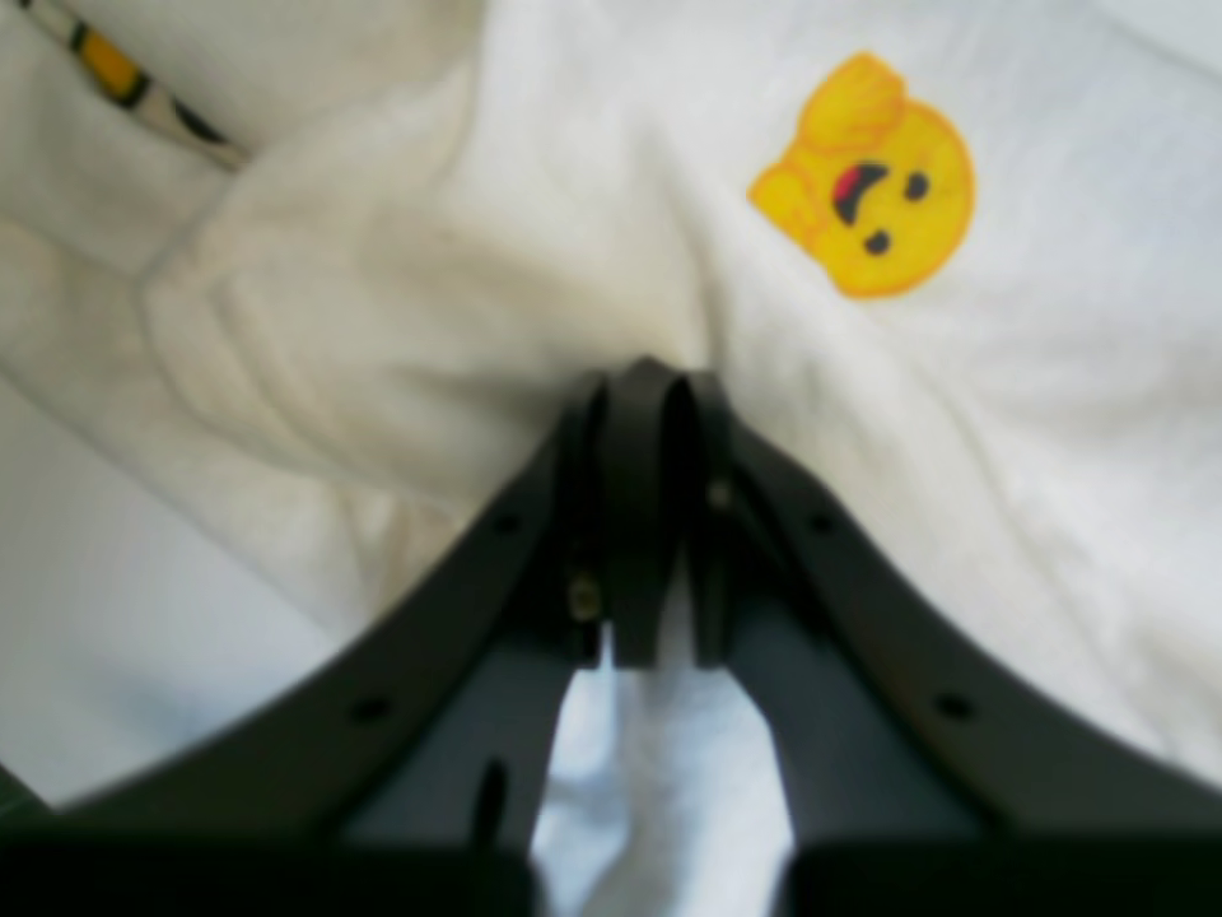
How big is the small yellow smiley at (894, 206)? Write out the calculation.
Actual size ≈ 3.5 cm
Edges: (801, 113), (946, 258)
Apparent size = √((946 - 801)² + (258 - 113)²) = 205 px
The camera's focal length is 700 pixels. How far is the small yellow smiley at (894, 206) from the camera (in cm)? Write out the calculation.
Distance = focal length · actual size / apparent size = 700 · 3.5 / 205 = 12.0 cm
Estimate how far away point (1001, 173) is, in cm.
11.4
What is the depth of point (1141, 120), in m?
0.110
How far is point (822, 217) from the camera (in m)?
0.119
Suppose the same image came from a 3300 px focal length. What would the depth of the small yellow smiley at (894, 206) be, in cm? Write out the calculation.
Distance = focal length · actual size / apparent size = 3300 · 3.5 / 205 = 56.3 cm
